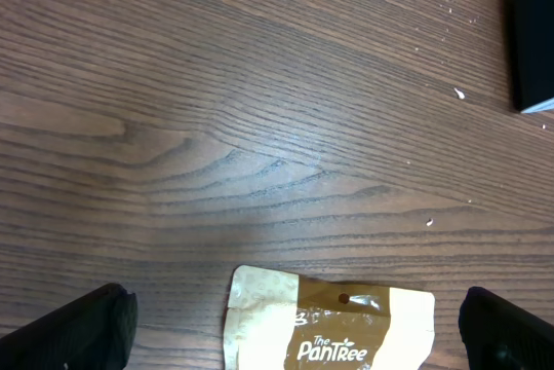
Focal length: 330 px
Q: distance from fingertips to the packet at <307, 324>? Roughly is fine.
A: about 0.14 meters
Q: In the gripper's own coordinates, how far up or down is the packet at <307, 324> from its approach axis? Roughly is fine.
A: down 0.10 meters
